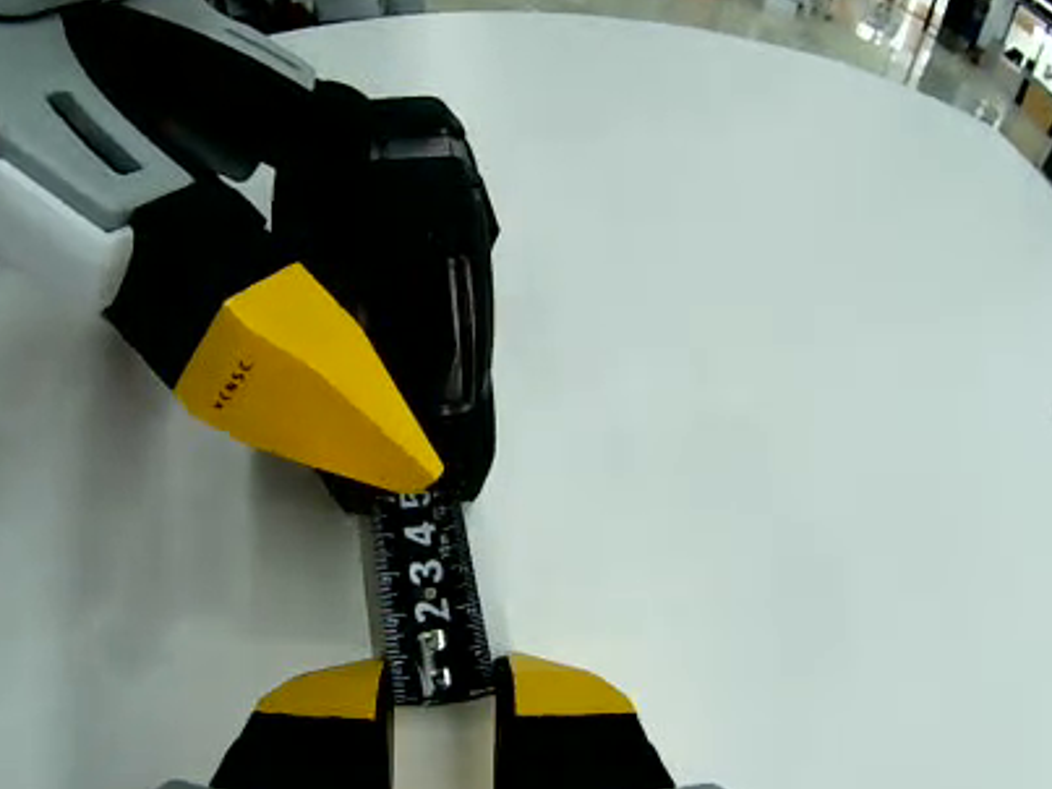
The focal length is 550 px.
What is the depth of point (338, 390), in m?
0.095
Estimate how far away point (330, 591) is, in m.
0.139
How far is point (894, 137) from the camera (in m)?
0.330
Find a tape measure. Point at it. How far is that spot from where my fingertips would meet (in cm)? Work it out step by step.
Where the fingertips would meet: pixel (464, 638), depth ≈ 12.5 cm
Tape measure: pixel (434, 649), depth ≈ 11.0 cm
Forward = object depth - fingertip depth = 11.0 - 12.5 = -1.5 cm
Right of the fingertips ≈ -0.7 cm
Down from the fingertips ≈ -0.5 cm
Straight-line distance = √(forward² + right² + down²) = √((-1.5)² + (-0.7)² + (-0.5)²) = 1.7 cm
